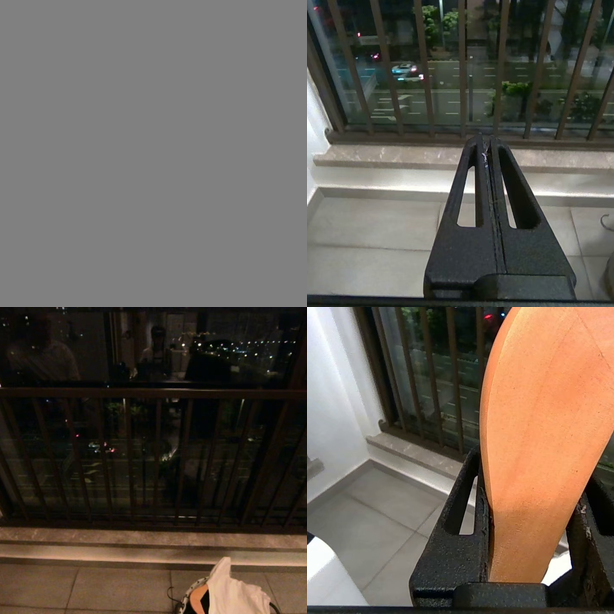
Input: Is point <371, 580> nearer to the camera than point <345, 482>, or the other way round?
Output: point <371, 580>
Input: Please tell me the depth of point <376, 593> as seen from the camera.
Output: ~1.28 metres
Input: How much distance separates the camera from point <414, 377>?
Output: ~1.33 metres
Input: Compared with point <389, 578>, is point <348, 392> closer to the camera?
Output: no
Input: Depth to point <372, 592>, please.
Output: ~1.29 metres
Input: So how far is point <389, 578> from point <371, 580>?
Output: ~0.08 metres
